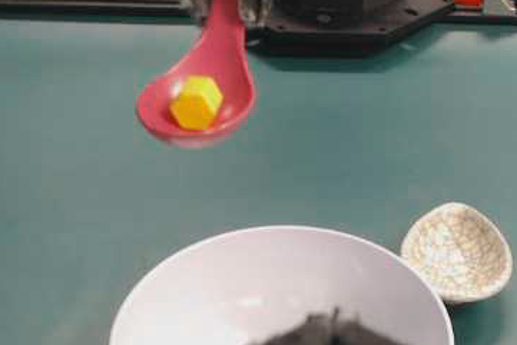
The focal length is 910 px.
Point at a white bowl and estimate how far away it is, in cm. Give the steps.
Location: (211, 315)
Edges: (114, 327), (432, 291)
Size in the image = sqrt((432 - 114)^2 + (327 - 291)^2) = 320 px
Actual size: about 15.7 cm
Depth = focal length * actual size / size in the image = 910 * 15.7 / 320 = 44.6 cm
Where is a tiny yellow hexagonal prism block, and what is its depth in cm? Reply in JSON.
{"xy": [196, 103], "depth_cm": 32.1}
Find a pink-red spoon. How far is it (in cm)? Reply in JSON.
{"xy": [222, 49], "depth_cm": 32.8}
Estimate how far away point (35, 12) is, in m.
0.763
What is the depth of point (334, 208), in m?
0.590
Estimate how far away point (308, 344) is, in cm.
10.5
